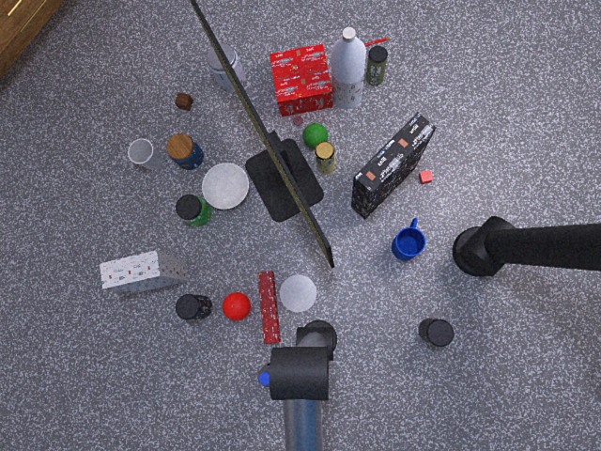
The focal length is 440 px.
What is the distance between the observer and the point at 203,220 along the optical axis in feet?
4.099

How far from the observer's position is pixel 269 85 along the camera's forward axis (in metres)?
1.358

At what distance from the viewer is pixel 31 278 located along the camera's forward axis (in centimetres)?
131.2

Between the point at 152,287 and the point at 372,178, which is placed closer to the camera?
the point at 372,178

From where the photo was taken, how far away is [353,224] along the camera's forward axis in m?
1.251

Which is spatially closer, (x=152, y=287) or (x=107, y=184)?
(x=152, y=287)

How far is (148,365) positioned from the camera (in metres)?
1.231

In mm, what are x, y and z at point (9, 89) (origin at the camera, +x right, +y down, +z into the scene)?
(-961, -449, 1443)

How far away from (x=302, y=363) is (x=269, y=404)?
2.051ft

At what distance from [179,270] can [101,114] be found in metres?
0.593

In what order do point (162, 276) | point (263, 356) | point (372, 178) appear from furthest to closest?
point (263, 356) > point (162, 276) > point (372, 178)

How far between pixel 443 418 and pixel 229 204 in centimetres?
82.3

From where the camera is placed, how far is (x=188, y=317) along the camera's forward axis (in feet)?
3.684

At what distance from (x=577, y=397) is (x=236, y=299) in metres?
0.916

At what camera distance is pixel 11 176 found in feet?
4.535

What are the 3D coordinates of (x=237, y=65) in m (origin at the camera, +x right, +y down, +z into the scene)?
(-0.183, -0.463, 1.261)

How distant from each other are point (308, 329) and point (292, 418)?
37.7cm

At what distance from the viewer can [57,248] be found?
1322 mm

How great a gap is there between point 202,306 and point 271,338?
0.672ft

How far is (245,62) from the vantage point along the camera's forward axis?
1380mm

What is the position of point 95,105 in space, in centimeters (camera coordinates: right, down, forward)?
(-65.9, -38.5, 140.1)

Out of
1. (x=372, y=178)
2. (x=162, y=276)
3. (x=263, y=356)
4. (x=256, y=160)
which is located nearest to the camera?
(x=372, y=178)

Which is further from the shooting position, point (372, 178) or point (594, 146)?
point (594, 146)
